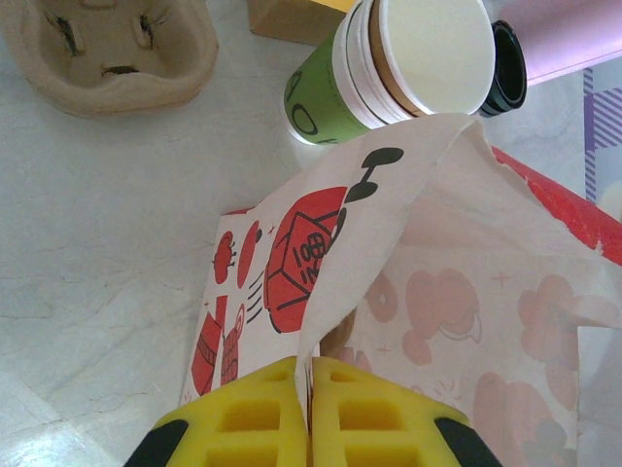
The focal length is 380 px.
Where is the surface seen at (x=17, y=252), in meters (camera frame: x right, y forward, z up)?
(-0.175, 0.230, -0.011)

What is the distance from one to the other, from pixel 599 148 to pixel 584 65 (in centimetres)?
24.4

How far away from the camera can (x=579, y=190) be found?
56.3cm

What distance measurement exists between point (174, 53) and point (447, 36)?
164mm

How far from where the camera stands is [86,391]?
0.250 metres

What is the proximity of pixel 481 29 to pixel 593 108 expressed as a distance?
1.748 feet

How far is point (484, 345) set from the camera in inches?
6.98

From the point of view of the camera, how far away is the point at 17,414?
0.761ft

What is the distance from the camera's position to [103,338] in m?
0.254

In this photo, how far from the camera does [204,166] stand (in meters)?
0.286

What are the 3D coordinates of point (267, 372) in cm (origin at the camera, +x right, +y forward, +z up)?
(-0.8, 8.1, -2.9)

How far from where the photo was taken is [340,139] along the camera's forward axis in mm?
283

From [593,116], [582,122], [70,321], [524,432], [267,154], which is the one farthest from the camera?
[593,116]

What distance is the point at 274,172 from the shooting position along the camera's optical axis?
31.4cm

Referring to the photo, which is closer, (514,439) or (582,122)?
(514,439)

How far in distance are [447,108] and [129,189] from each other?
209 millimetres

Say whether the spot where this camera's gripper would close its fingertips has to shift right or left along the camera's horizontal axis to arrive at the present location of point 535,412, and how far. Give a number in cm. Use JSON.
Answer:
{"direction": "right", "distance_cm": 9.9}

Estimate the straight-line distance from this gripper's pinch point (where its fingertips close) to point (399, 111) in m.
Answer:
0.164

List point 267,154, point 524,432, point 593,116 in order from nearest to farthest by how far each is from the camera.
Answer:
point 524,432 → point 267,154 → point 593,116

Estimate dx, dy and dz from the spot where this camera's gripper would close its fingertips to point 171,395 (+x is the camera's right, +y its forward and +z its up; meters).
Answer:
(-0.099, 0.184, -0.082)

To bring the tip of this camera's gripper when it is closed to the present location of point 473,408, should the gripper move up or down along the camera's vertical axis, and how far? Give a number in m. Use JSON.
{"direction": "down", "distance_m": 0.046}

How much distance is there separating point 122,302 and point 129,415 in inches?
3.15

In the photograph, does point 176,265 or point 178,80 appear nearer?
point 178,80

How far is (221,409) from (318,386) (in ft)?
0.062

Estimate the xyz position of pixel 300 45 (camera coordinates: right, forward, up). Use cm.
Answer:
(-0.4, 32.3, 16.1)

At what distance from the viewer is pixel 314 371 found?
0.265 feet

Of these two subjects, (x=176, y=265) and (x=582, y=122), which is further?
(x=582, y=122)
